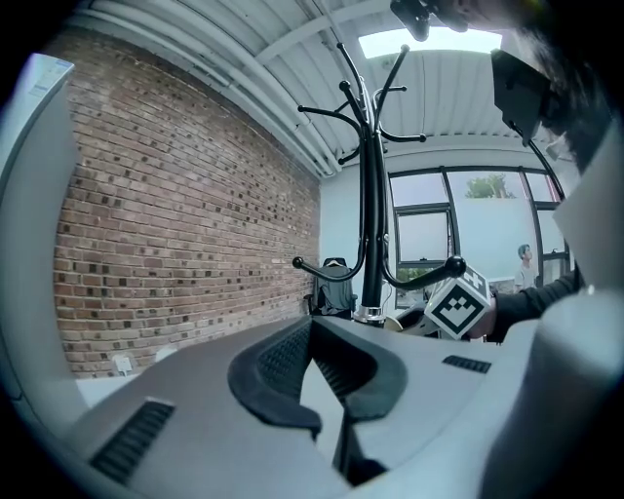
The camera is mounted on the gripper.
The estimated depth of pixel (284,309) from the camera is 1.6 m.
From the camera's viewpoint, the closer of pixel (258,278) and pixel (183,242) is pixel (183,242).
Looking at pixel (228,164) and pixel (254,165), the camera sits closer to pixel (228,164).
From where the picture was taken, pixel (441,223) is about 1.7 m away.
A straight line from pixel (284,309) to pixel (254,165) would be 1.5 m long.
